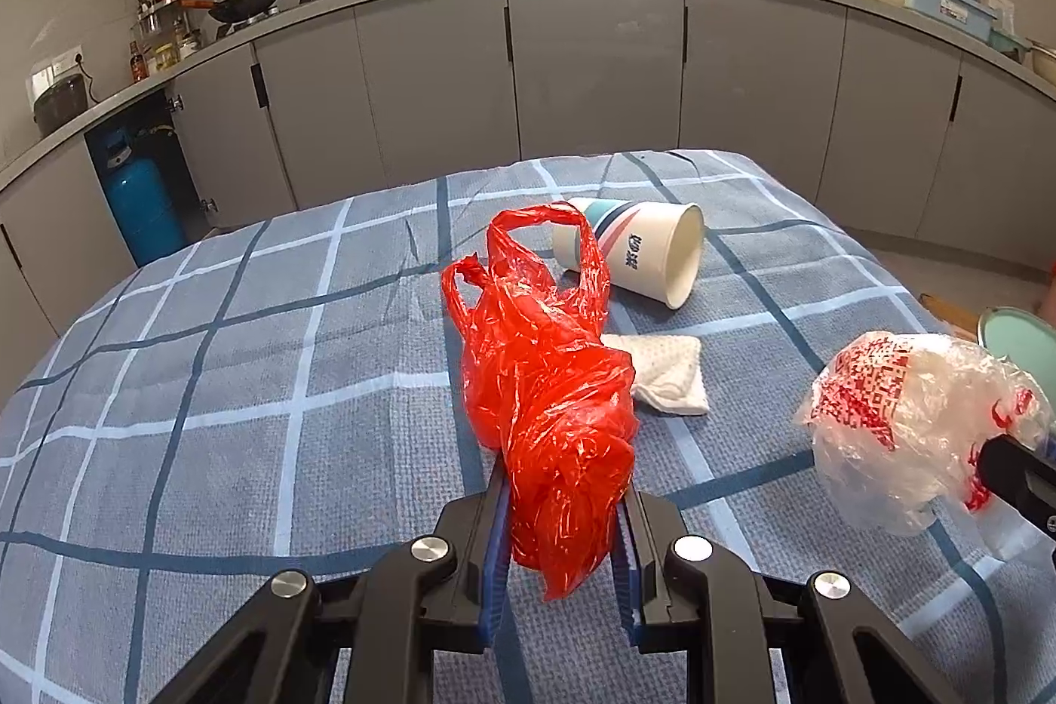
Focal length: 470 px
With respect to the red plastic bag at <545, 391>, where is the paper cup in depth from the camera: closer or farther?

farther

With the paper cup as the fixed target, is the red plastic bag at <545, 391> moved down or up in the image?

up

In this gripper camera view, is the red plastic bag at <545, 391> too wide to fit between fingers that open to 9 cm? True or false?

false

